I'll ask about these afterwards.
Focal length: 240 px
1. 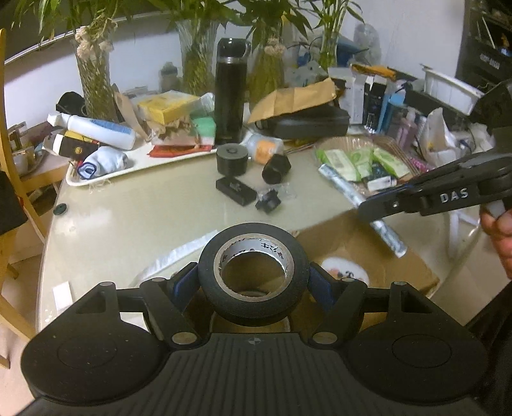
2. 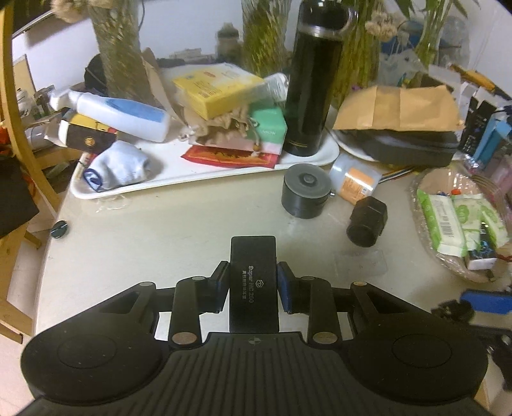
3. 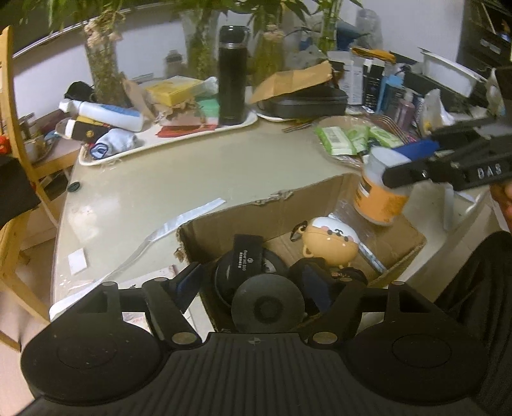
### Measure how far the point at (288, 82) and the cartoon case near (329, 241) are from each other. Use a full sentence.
The cartoon case near (329, 241) lies at a distance from the point at (288, 82) of about 42.3 cm.

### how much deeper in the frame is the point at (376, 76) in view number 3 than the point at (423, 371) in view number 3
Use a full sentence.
The difference in camera distance, the point at (376, 76) in view number 3 minus the point at (423, 371) in view number 3, is 54.6 cm.

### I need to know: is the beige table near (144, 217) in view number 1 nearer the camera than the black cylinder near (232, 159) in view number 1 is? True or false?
true

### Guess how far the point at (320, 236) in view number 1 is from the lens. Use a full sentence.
The z-distance from the camera to the point at (320, 236) in view number 1 is 25.8 cm.

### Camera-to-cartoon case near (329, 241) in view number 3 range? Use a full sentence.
The range from the camera to the cartoon case near (329, 241) in view number 3 is 25.0 cm.

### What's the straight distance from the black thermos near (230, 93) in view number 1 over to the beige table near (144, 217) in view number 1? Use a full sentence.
The distance separating the black thermos near (230, 93) in view number 1 and the beige table near (144, 217) in view number 1 is roughly 30.1 cm.

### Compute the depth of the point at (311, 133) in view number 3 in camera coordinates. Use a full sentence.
The camera sees the point at (311, 133) in view number 3 at a depth of 53.5 cm.

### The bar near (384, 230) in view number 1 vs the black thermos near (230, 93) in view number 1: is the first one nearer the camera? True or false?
true

